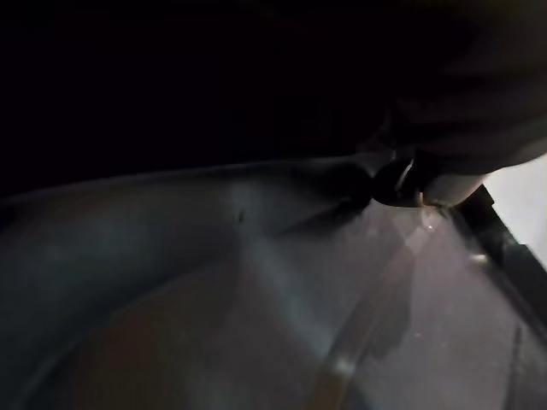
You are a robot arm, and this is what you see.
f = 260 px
From where the picture was taken, the surface at (57, 266) is about 9.4cm away.
Ranking the surface at (202, 322) and the surface at (44, 266) by depth, the farther comes out as the surface at (202, 322).
The surface at (191, 378) sits 10.7cm from the camera.
Of the surface at (201, 344) and the surface at (85, 353), the one nearer the lens is the surface at (85, 353).
